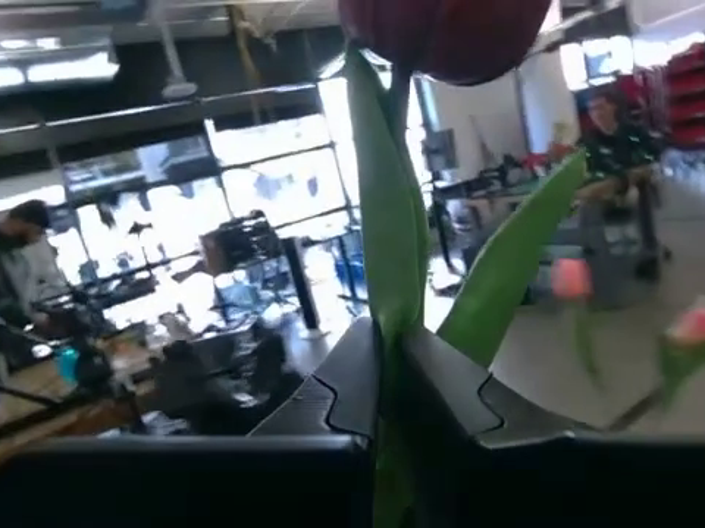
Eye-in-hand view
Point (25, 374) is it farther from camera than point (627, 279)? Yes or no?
No
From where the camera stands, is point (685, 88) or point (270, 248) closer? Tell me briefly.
Should be point (270, 248).
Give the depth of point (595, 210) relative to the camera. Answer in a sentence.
The camera is 10 feet from point (595, 210).
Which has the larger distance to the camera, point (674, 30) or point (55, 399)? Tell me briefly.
Probably point (674, 30).
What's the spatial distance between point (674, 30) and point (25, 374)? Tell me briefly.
About 20 feet apart.
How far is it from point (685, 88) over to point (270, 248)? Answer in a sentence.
I get 14 feet.
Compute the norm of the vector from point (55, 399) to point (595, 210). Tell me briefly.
Just about 10 feet.
